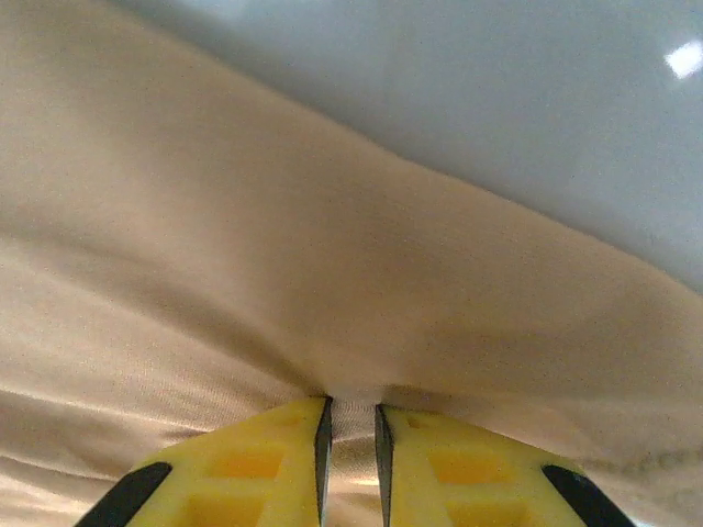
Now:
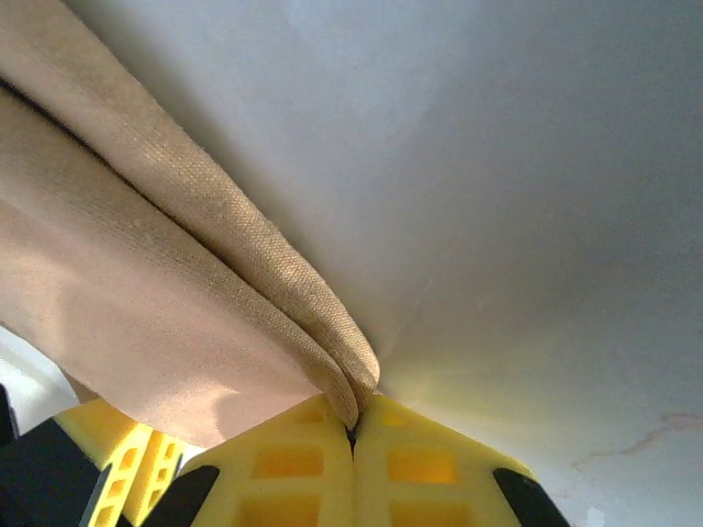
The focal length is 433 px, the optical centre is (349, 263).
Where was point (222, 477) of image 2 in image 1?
on the gripper
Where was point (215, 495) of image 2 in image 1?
on the gripper
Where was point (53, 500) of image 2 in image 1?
out of view
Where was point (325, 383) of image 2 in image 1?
moved
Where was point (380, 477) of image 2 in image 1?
on the gripper
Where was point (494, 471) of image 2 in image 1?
on the gripper
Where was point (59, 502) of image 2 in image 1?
out of view
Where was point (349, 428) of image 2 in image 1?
on the gripper
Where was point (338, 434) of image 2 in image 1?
on the gripper
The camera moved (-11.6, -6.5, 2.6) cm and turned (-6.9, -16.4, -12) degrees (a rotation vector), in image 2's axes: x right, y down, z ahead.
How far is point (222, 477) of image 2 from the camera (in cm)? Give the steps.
Match in image 1: it moves with the camera, so can't triangulate
Estimated depth: about 6.0 cm
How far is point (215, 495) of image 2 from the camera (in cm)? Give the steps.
Match in image 1: it moves with the camera, so can't triangulate
Estimated depth: about 5.6 cm
